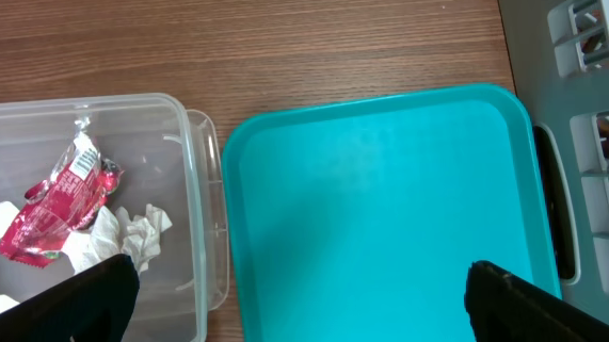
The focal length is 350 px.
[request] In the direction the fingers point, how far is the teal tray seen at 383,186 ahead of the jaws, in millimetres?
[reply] roughly 222 mm
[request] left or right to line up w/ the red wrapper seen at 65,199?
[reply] left
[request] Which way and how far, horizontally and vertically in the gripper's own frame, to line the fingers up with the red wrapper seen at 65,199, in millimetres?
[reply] left 205 mm and down 97 mm
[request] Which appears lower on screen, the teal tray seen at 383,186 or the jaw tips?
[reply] the jaw tips
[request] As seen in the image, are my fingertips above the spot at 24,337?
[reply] yes
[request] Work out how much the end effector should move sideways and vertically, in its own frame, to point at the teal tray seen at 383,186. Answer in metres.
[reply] right 0.080 m and down 0.111 m
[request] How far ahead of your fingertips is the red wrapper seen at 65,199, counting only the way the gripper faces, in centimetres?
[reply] roughly 17.8 cm
